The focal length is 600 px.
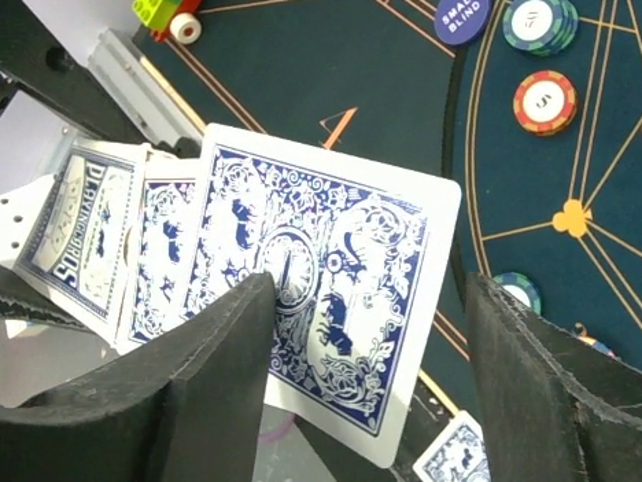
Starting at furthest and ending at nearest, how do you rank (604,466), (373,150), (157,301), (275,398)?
(373,150)
(157,301)
(275,398)
(604,466)

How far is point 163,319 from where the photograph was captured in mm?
184

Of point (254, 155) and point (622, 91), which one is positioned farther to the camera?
point (622, 91)

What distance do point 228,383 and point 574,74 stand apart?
35.1cm

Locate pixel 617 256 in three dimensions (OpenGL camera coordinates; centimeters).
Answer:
(18.4, -0.9, -35.3)

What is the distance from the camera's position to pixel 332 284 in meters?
0.140

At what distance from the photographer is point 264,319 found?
13.1 cm

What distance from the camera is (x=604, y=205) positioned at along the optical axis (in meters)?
0.358

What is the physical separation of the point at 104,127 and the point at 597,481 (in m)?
0.208

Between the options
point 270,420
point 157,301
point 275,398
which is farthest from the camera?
point 270,420

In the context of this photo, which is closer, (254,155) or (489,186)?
(254,155)

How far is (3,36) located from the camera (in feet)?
0.618

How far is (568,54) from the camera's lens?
1.225 ft

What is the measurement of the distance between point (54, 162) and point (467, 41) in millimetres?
520

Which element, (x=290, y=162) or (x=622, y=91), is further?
(x=622, y=91)

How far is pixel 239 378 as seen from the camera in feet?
0.353

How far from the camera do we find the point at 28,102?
26.51 inches

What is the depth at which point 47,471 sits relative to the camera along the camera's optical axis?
2.02 inches

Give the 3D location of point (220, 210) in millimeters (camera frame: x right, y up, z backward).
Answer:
(-28, 9, -169)

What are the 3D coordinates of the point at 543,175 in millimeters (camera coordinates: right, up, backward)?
(148, 44, -382)

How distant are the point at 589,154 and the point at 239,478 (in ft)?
1.082

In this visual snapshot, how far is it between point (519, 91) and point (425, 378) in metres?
0.214
